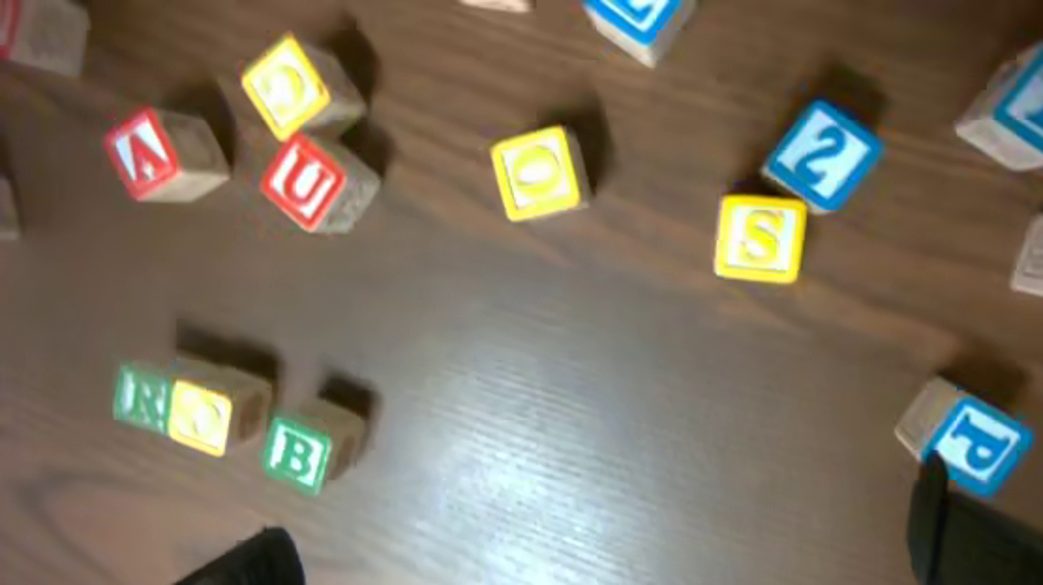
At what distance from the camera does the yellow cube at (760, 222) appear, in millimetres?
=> 224 mm
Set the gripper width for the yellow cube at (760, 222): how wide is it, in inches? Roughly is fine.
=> 1 in
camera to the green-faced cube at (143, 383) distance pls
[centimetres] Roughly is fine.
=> 28 cm
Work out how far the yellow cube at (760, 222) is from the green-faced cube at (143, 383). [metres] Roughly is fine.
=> 0.28 m
